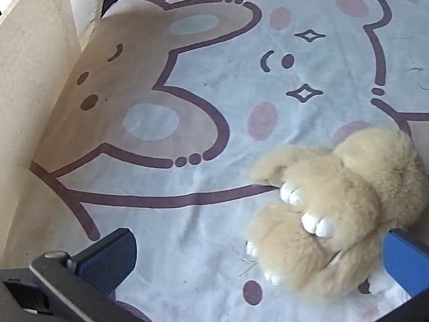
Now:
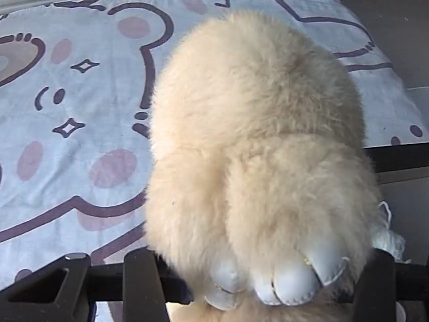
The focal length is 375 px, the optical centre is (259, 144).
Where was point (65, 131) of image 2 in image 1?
[302, 96]
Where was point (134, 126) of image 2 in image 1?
[372, 101]
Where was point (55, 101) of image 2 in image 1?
[284, 66]
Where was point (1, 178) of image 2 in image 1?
[228, 134]
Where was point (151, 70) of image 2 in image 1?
[379, 50]
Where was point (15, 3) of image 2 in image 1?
out of view
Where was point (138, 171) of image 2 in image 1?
hidden
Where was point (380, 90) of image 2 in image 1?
out of view
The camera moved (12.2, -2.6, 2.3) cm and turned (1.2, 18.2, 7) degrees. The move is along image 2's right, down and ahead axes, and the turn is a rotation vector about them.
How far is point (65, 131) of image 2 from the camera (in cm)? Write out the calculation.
In image 1: (302, 96)
Lens distortion: too large to triangulate
Estimated depth ≈ 36.3 cm
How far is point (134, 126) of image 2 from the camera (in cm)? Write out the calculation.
In image 1: (372, 101)
Lens distortion: too large to triangulate
Estimated depth ≈ 38.2 cm
